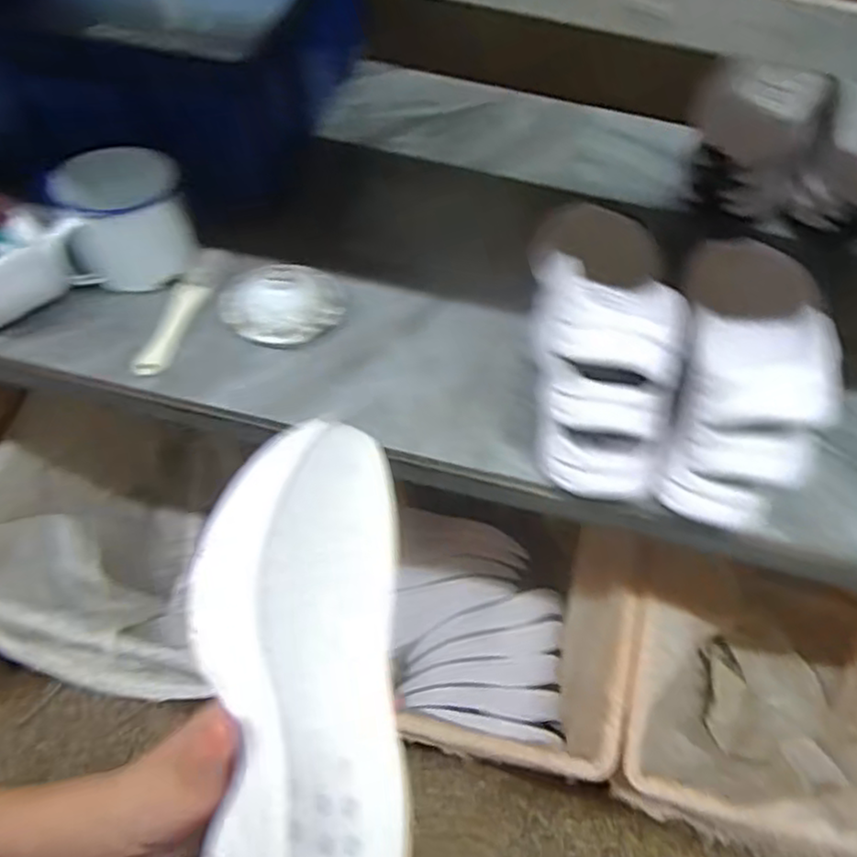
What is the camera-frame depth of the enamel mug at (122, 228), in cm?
68.9
